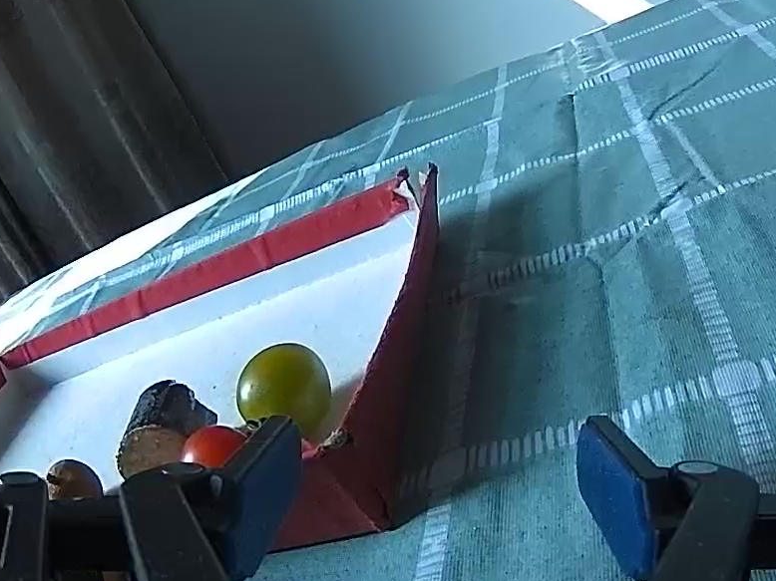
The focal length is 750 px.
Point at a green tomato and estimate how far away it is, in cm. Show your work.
Position in the image: (284, 379)
Opposite edges: (241, 373), (330, 399)
Apparent size = √((330 - 241)² + (399 - 373)²) = 93 px
Real size ≈ 3.4 cm
Depth = focal length · real size / apparent size = 750 · 3.4 / 93 = 27.4 cm
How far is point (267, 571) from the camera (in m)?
0.21
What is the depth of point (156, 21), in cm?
133.3
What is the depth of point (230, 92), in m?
1.36
